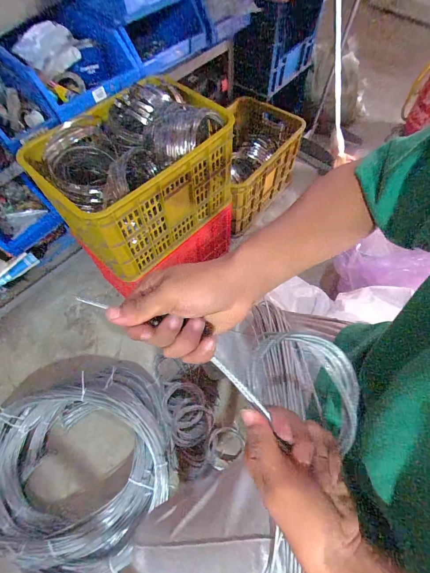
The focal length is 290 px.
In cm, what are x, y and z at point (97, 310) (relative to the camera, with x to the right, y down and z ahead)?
(-59.3, 12.0, 148.2)

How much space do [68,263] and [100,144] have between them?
0.659 meters

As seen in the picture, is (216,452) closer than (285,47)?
Yes

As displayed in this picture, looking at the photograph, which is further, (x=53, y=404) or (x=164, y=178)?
(x=53, y=404)

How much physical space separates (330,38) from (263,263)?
6.274ft

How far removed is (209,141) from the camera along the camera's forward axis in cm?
78.4

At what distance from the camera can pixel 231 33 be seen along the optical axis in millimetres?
1092

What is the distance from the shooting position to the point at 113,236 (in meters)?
0.770

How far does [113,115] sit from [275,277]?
0.791 metres

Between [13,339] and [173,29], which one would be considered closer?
[173,29]

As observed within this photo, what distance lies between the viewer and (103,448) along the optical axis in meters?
1.054

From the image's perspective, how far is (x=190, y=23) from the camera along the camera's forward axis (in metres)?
0.938

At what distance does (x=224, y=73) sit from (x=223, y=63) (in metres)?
0.074

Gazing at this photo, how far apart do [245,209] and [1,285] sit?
996 mm

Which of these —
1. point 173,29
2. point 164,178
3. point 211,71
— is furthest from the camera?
point 211,71

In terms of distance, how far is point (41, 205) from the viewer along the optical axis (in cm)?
100.4

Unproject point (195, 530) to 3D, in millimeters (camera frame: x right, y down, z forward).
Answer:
(-29, 365, 438)

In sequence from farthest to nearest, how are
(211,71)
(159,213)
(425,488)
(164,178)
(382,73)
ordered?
(382,73) → (211,71) → (159,213) → (164,178) → (425,488)

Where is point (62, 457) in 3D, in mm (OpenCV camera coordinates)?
(-527, 587, 1008)

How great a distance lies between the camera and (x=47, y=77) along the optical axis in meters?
0.905

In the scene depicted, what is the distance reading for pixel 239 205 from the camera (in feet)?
4.153

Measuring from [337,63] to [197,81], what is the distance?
27.81 inches

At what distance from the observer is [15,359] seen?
132.8cm
